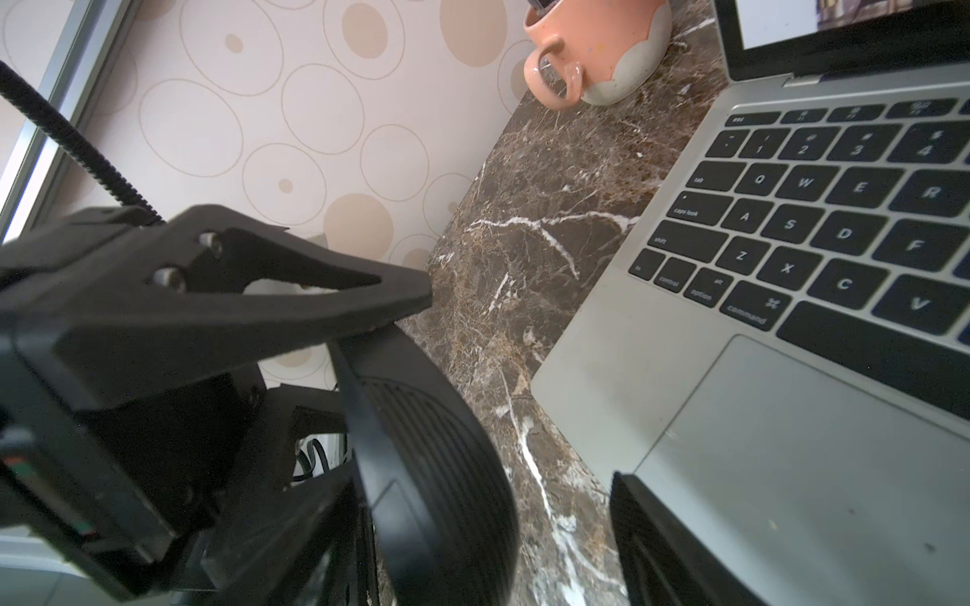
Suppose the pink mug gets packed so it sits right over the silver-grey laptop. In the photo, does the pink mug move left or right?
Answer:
right
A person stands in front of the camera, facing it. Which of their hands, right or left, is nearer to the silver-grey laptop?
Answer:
left
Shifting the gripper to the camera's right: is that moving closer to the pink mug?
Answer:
yes
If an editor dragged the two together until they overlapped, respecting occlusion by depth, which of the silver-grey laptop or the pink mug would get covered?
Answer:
the pink mug
